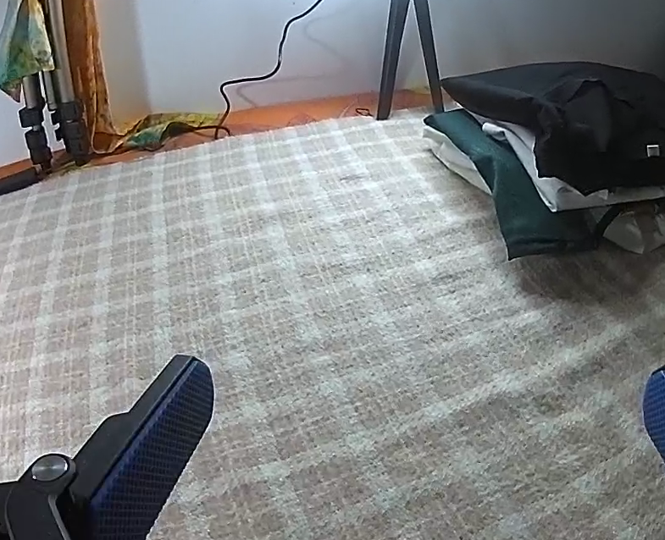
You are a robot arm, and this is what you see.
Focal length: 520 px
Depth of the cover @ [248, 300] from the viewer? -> 35.6 centimeters
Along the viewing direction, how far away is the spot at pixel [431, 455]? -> 25.7 centimeters
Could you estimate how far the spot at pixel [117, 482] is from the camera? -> 7.5 centimeters
